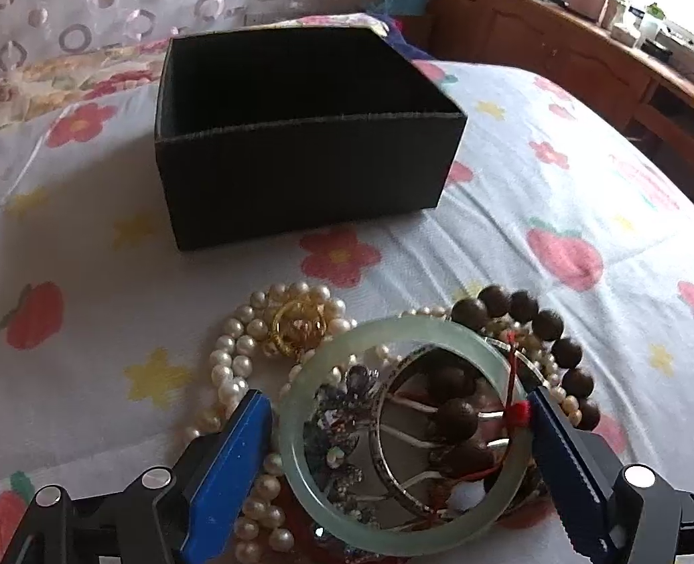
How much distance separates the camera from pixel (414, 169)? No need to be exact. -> 18 centimetres
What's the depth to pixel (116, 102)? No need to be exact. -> 25 centimetres
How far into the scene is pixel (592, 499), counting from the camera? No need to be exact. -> 6 centimetres
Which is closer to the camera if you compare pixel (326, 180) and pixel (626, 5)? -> pixel (326, 180)
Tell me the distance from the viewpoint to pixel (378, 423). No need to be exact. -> 12 centimetres
